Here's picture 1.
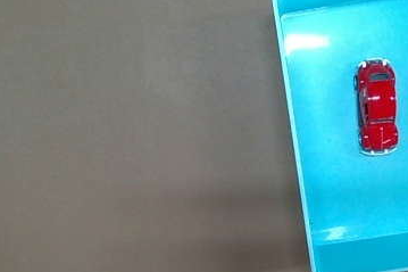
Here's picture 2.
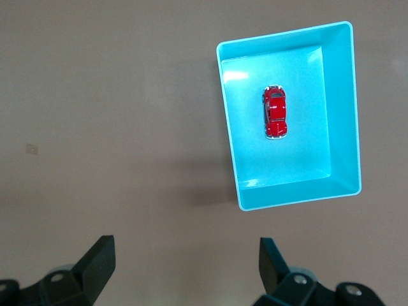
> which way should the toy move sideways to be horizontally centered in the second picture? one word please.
left
